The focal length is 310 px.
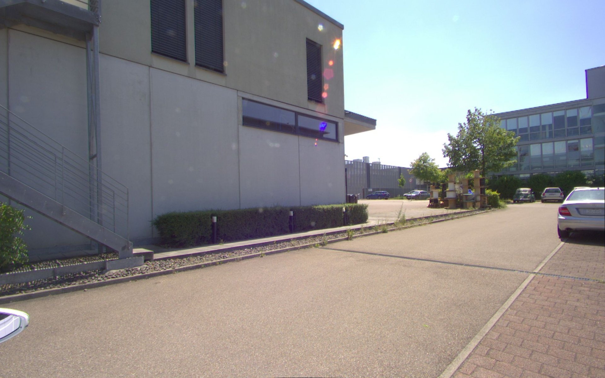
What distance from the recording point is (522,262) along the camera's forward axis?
630cm

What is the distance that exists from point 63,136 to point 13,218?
2.83 m

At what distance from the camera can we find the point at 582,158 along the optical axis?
3641 centimetres

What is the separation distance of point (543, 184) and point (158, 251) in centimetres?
4242

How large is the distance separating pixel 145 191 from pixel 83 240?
1834mm

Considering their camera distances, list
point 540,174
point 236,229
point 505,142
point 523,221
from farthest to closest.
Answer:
point 540,174 > point 505,142 > point 523,221 > point 236,229

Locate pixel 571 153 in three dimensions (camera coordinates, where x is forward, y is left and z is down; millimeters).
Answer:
(37066, -32228, -4720)

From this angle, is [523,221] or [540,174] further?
[540,174]

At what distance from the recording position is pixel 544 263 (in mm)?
6154

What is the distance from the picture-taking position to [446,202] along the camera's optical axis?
85.8ft

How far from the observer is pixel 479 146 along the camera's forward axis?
37250 mm

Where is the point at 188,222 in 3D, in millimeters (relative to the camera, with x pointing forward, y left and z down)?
(8083, 2992, 687)

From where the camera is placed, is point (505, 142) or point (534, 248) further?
point (505, 142)

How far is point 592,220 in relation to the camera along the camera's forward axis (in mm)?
8111

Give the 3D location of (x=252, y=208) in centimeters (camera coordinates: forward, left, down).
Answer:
(974, 159, 41)

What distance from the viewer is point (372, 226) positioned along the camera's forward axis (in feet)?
40.8

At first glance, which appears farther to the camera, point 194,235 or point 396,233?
point 396,233

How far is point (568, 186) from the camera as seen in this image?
34060mm

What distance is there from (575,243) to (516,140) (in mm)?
30719

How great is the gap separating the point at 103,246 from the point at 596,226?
12224mm

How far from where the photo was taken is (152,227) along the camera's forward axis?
28.2 ft

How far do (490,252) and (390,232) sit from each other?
4.77 m

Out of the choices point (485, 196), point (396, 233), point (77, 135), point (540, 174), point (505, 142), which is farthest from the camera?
point (540, 174)
